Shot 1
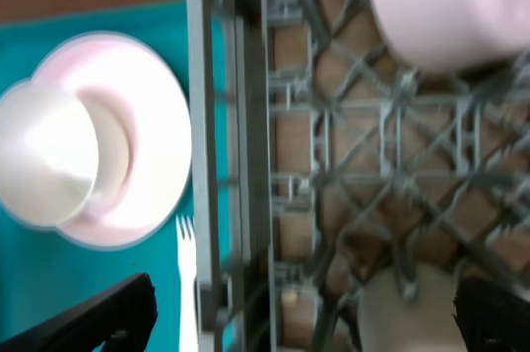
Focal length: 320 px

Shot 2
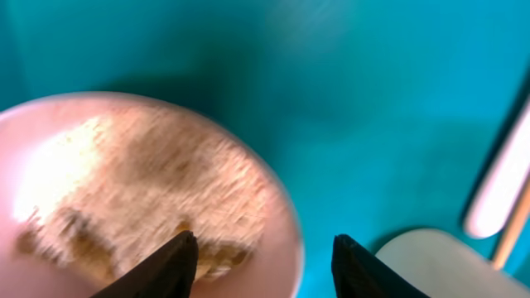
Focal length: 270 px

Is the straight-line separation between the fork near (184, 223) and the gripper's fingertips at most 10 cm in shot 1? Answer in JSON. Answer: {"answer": false}
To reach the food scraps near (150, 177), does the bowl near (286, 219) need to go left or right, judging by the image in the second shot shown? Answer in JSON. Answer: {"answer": "left"}
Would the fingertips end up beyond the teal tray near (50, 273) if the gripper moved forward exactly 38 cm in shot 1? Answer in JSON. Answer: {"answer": true}
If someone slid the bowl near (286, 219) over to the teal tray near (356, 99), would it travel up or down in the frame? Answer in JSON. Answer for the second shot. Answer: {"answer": "up"}
